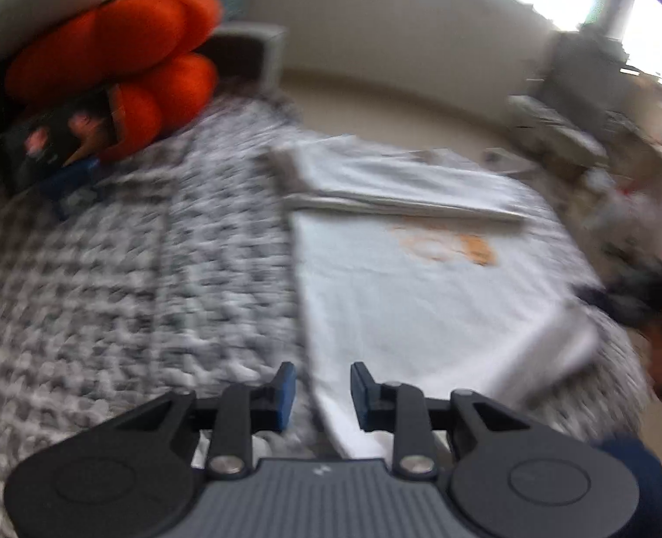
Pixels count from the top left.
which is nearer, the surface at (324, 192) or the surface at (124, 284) surface at (124, 284)
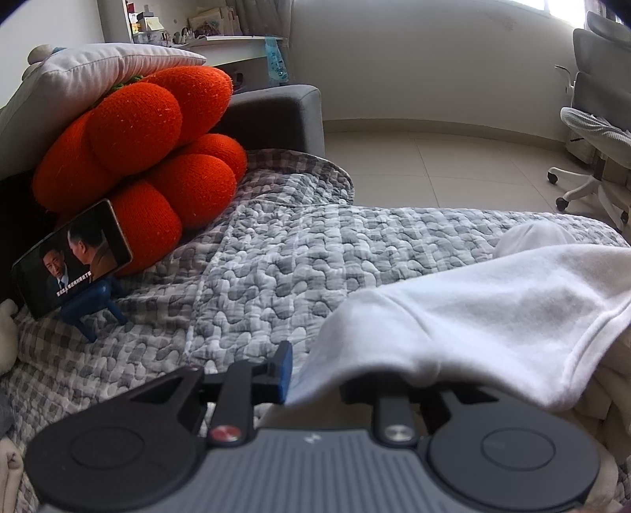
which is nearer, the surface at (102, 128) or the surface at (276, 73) surface at (102, 128)
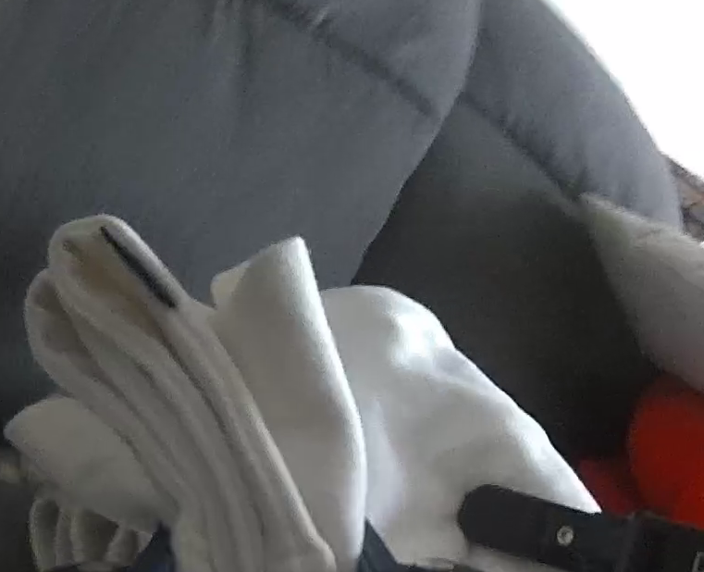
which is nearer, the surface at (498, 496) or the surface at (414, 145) surface at (498, 496)
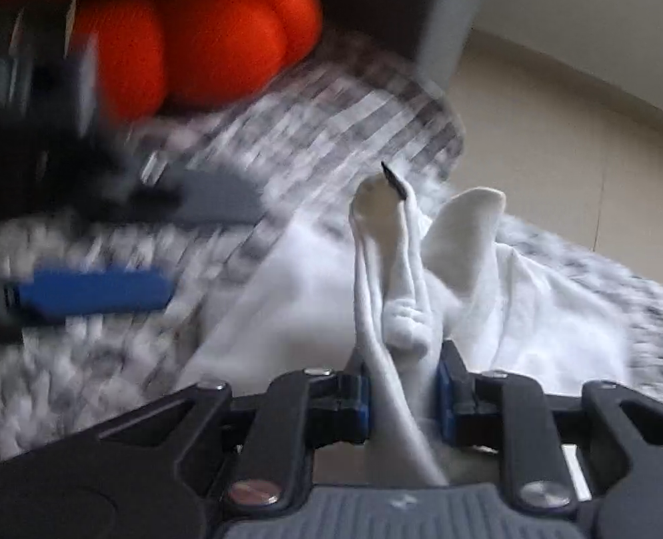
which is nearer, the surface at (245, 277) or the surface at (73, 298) surface at (73, 298)
